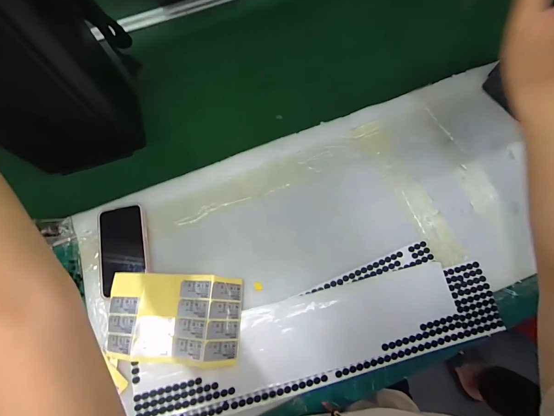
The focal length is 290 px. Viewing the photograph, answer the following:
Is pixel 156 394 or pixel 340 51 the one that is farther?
pixel 340 51

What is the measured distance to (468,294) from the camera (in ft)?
1.477

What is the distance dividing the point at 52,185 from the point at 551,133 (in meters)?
0.677

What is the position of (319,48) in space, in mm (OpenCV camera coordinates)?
(99, -372, 674)

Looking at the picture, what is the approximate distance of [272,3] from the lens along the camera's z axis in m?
0.694

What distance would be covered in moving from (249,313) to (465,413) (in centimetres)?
98.9

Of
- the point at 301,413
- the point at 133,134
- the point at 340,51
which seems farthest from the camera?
the point at 340,51

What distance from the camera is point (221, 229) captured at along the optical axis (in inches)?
19.53

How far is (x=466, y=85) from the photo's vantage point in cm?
55.4

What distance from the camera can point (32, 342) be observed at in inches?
8.13

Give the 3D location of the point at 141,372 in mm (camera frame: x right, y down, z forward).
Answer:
(-196, 238, 422)

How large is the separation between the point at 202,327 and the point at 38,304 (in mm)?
221

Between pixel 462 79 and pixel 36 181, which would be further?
pixel 462 79

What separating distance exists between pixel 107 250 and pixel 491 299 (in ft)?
2.006

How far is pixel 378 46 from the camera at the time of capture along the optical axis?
0.676 m

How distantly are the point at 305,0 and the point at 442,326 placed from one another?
75.7cm

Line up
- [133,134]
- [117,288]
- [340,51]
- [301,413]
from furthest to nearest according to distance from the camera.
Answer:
[340,51] → [133,134] → [117,288] → [301,413]

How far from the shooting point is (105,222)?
0.486 m

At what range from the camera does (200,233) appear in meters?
0.496

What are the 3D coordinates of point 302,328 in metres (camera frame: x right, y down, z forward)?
(0.038, 0.181, 0.438)

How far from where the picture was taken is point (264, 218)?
49.3 cm

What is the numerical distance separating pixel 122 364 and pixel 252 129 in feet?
1.677

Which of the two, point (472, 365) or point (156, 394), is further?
point (472, 365)
